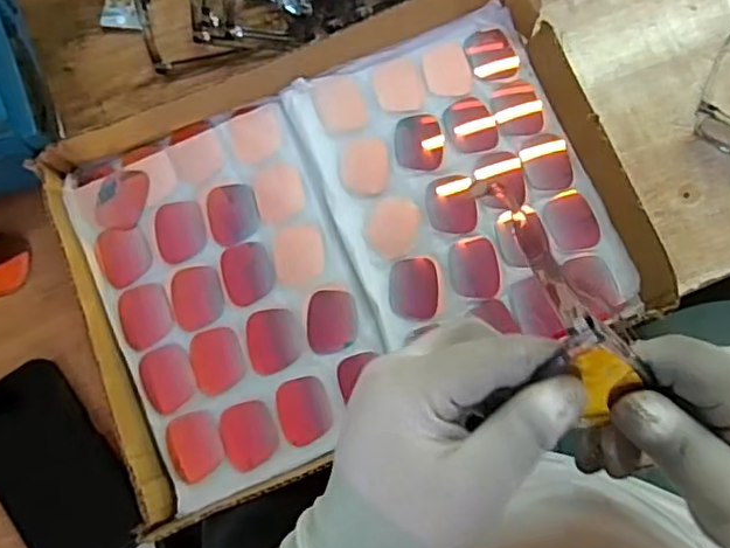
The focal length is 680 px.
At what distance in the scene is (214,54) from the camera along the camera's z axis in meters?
0.62

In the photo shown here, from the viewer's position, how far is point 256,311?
1.819 ft

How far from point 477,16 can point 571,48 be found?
8.9 centimetres

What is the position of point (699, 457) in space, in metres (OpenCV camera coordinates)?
(0.136, 0.075, 0.262)

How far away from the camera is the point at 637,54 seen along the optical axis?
1.875 feet

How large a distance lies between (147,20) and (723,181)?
513 mm

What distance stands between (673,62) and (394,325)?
34.0cm

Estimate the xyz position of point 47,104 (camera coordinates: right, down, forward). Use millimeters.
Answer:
(-266, -145, 619)

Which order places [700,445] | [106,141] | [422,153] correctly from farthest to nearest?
[422,153]
[106,141]
[700,445]

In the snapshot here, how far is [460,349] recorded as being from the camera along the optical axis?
0.877 feet

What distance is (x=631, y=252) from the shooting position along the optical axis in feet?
1.68

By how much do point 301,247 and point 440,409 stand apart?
32.0 cm

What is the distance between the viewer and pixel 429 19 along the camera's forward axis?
55.6 centimetres

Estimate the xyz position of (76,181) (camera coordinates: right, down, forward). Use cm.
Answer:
(-23.6, -7.8, 60.3)

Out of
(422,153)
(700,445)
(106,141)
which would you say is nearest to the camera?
(700,445)

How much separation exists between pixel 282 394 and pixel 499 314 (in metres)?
0.18

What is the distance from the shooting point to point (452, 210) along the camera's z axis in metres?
0.55

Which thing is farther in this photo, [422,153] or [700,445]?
[422,153]

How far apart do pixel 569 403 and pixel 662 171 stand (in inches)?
14.26

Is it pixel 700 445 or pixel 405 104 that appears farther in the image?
pixel 405 104

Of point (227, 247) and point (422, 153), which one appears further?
point (422, 153)

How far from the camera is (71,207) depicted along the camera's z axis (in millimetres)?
585

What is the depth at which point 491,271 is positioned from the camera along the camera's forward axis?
1.766ft
